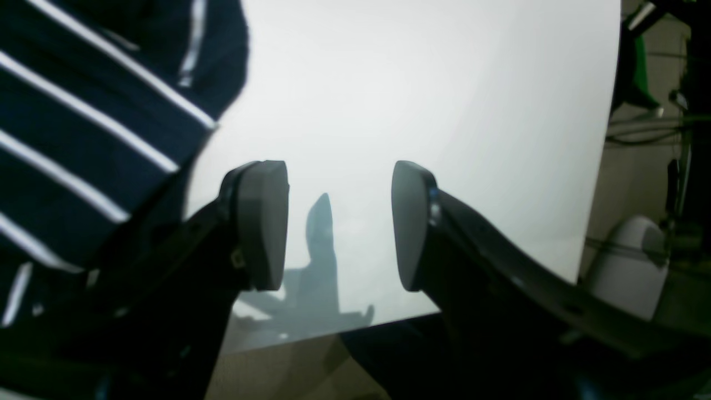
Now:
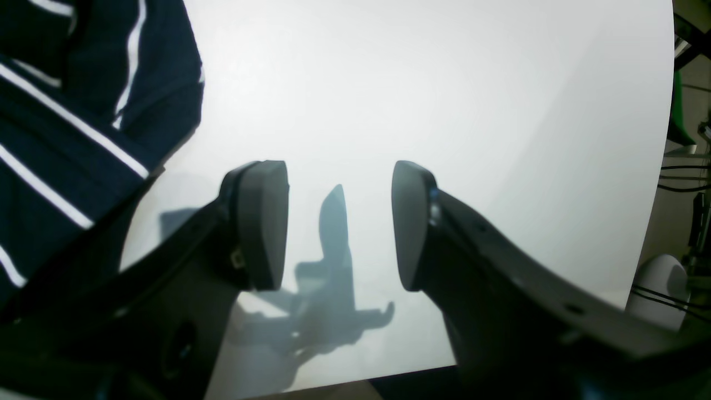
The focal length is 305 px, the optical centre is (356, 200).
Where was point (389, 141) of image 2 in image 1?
[339, 98]
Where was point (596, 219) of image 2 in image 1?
[554, 171]
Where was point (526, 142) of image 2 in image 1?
[477, 97]
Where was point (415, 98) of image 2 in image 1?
[361, 54]
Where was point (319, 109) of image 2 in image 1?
[264, 68]
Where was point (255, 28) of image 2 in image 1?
out of view
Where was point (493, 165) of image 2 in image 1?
[446, 120]
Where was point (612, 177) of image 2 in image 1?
[567, 130]
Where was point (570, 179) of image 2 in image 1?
[525, 133]
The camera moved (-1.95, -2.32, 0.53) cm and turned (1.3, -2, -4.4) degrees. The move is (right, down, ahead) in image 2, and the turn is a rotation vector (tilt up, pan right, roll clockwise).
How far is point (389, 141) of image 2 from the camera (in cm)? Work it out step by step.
Same point in image 1: (339, 98)
Lens distortion: small
Without the rotation = (339, 98) rotated by (-1.3, 2, 4.4) degrees = (357, 105)
Parallax in y = 105 - 141 = -36 px
Pixels from centre = 105 - 200 = -95 px
Depth = (focal length * move down - pixels from centre * move ahead) / parallax = (305 * (-2.32) - (-95) * 0.53) / (-36) = (-707.6 - (-50.35)) / (-36) = -657.25 / (-36) = 18.3 cm
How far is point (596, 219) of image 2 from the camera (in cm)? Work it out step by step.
Same point in image 1: (554, 171)
Lens distortion: small
Without the rotation = (554, 171) rotated by (-1.3, 2, 4.4) degrees = (571, 193)
Parallax in y = 193 - 219 = -26 px
Pixels from centre = 193 - 200 = -7 px
Depth = (focal length * move down - pixels from centre * move ahead) / parallax = (305 * (-2.32) - (-7) * 0.53) / (-26) = (-707.6 - (-3.71)) / (-26) = -703.89 / (-26) = 27.1 cm
